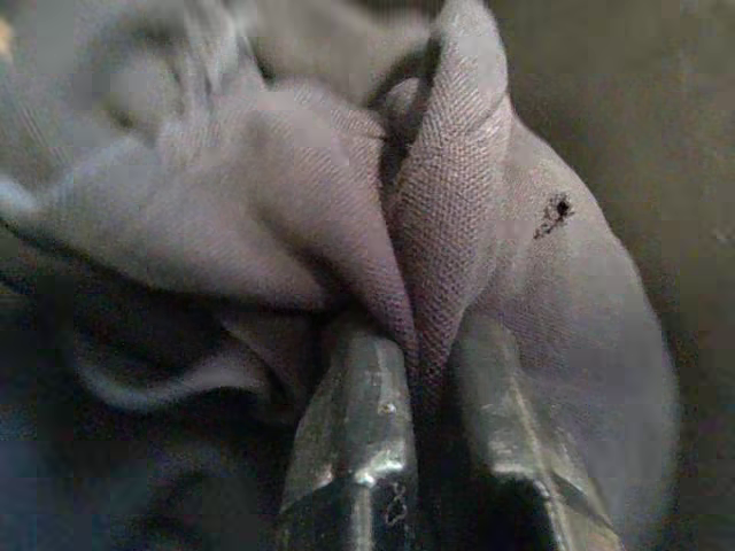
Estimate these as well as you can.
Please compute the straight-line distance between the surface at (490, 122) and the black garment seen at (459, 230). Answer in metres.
0.020 metres

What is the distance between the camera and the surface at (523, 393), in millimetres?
60 millimetres

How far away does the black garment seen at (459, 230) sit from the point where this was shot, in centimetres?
7.0 centimetres

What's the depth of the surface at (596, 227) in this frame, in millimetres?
104 millimetres

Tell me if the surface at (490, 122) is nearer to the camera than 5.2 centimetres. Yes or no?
no

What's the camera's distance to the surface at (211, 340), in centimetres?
8.5 centimetres

